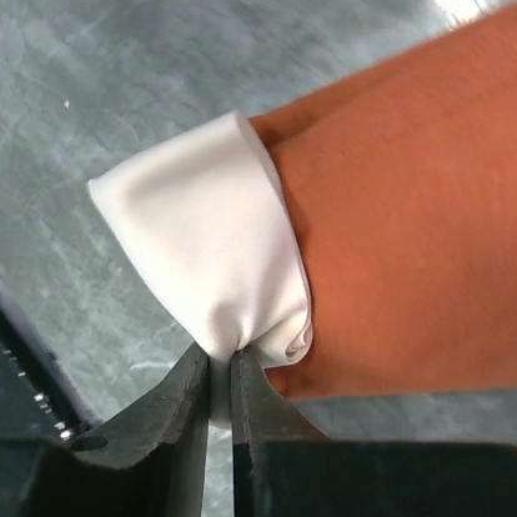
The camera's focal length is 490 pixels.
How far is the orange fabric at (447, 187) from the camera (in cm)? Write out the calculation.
True size ≈ 8.6 cm
Endpoints: (440, 39), (457, 389)
Size in pixels = √((457 - 440)² + (389 - 39)²) = 350 px
Distance = focal length × true size / size in pixels = 490 × 8.6 / 350 = 12.0 cm
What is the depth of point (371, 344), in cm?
12.9
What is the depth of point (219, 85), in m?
0.146
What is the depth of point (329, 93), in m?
0.129
